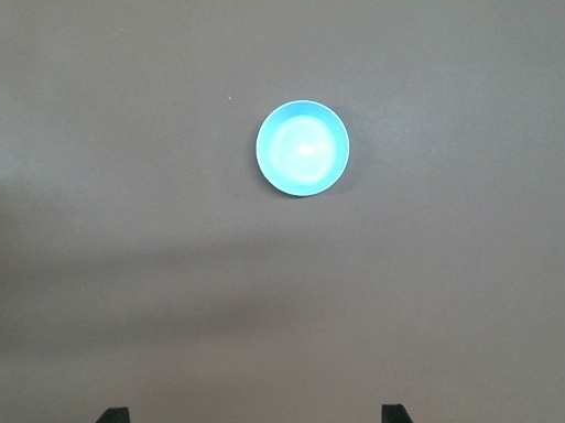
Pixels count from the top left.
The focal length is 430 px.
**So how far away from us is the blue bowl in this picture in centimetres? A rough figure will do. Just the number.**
59

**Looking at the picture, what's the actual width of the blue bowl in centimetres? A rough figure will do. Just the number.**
12

